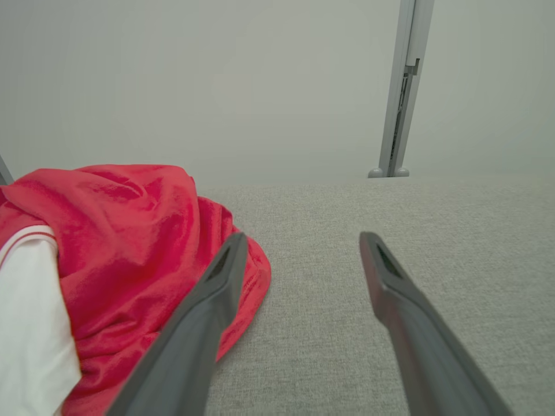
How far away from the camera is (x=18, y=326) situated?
0.502 feet

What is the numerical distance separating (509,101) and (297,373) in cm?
82.9

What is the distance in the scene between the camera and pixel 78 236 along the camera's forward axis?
0.667 feet

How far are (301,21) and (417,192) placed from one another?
17.95 inches

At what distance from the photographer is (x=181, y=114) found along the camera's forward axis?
0.704 metres

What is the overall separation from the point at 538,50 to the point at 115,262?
905 mm

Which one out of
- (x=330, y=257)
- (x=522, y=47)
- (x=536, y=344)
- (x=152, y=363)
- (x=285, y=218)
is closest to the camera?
(x=152, y=363)

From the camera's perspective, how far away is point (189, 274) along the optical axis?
20.2 cm

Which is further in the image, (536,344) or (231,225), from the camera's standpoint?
(231,225)

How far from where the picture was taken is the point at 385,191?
0.365 m

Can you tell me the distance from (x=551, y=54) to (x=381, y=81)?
41.1cm

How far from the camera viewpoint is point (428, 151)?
0.724 metres

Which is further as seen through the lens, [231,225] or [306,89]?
[306,89]

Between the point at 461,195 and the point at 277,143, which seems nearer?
the point at 461,195

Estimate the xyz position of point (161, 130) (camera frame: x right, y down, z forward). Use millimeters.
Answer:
(-278, -188, 726)

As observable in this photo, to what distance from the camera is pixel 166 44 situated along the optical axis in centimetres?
62.8

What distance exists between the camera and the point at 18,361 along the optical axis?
0.471 ft

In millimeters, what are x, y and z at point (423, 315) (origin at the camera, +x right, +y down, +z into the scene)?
(35, 26, 63)

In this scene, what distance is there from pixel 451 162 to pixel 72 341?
2.791 feet

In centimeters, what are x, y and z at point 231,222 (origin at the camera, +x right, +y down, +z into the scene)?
(-4.1, 1.3, 26.8)

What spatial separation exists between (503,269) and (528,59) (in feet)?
2.224

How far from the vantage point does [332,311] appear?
0.203m

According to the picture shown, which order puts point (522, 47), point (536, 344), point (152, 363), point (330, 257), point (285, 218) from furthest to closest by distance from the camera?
point (522, 47), point (285, 218), point (330, 257), point (536, 344), point (152, 363)
